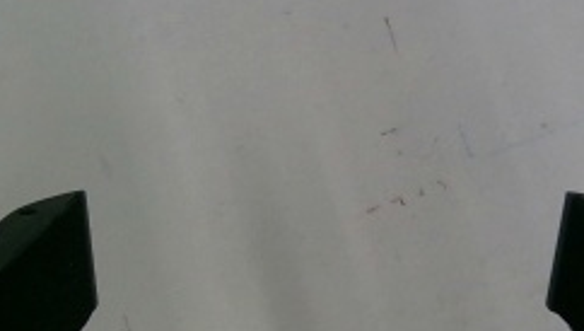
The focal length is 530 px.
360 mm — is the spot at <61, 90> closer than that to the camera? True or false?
true
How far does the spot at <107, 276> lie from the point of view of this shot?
199 mm
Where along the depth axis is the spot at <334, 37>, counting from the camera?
213 mm
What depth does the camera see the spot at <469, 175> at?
209 mm
